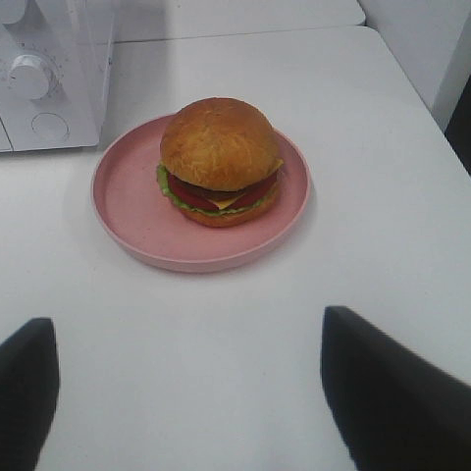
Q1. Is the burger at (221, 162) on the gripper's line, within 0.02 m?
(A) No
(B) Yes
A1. (A)

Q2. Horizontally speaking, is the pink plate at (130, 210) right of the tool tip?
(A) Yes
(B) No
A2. (B)

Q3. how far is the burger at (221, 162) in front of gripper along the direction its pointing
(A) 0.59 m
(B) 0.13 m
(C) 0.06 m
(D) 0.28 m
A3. (D)

